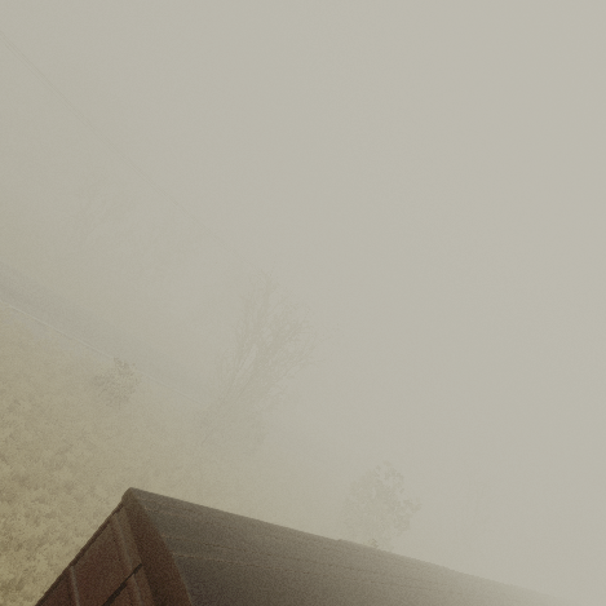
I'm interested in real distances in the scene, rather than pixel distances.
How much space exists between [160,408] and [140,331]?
50.5ft

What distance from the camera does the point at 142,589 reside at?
170 inches

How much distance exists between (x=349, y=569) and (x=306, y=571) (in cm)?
176

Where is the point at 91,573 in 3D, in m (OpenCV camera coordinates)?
(-2.58, 3.32, 4.91)

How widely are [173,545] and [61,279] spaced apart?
34156 millimetres

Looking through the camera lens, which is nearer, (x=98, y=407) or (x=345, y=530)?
(x=98, y=407)

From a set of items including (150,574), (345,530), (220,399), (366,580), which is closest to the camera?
(150,574)

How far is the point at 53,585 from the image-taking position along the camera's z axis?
16.7ft

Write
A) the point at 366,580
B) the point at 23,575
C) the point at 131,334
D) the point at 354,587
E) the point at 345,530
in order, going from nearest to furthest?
1. the point at 354,587
2. the point at 366,580
3. the point at 23,575
4. the point at 345,530
5. the point at 131,334

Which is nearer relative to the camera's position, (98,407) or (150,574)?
(150,574)

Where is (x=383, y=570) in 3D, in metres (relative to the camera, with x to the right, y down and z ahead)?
(1.74, 5.80, 8.37)

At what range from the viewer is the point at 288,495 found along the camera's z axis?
977 inches

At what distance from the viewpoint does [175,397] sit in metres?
27.7

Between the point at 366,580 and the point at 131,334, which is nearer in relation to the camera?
the point at 366,580

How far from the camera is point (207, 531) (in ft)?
17.3

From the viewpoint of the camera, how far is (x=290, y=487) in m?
26.8

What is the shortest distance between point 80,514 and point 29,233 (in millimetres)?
30551

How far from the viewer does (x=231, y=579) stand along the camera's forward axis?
14.9 ft

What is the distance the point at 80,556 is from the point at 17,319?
781 inches
